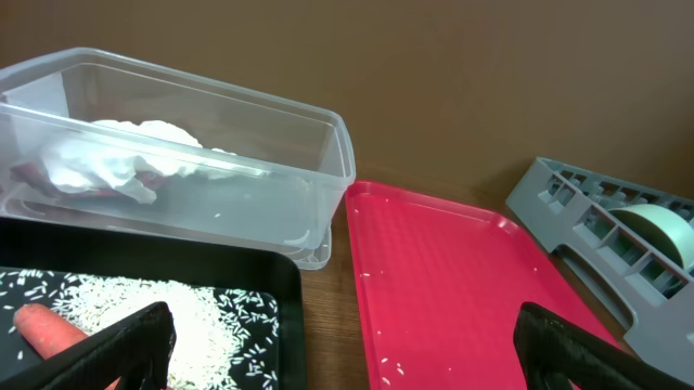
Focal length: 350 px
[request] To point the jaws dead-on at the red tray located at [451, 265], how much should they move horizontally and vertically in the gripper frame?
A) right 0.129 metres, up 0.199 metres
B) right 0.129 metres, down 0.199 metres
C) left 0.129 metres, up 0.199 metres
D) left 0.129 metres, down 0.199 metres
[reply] B)
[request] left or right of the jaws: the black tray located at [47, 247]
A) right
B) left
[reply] B)
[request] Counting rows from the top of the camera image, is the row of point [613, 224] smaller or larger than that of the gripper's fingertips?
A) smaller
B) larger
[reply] A)
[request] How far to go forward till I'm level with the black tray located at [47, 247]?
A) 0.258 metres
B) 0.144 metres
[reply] B)
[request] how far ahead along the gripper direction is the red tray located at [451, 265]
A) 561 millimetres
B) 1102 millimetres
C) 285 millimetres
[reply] C)
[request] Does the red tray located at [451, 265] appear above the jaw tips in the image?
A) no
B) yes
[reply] B)
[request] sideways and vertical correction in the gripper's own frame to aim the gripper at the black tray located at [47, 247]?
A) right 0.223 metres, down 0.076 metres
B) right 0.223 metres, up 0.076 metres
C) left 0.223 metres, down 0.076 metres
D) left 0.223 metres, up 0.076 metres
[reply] C)
